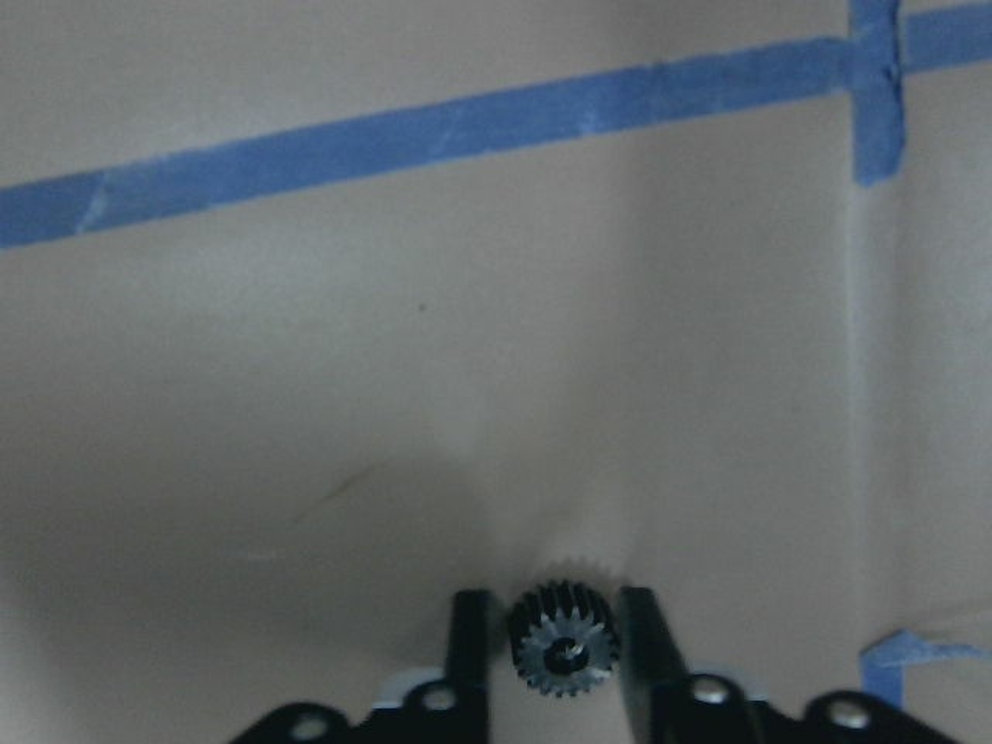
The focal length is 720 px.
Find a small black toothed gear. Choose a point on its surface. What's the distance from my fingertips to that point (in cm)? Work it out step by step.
Where the fingertips would meet: at (555, 632), depth: about 16.0 cm
Small black toothed gear: at (563, 634), depth: about 14.9 cm
Forward = object depth - fingertip depth = 14.9 - 16.0 = -1.1 cm
Right of the fingertips: about 0.1 cm
Down from the fingertips: about -0.4 cm
Straight-line distance = sqrt(forward^2 + right^2 + down^2) = sqrt((-1.1)^2 + 0.1^2 + (-0.4)^2) = 1.2 cm
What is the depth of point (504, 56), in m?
0.125
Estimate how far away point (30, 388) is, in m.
0.136
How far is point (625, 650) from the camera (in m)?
0.150
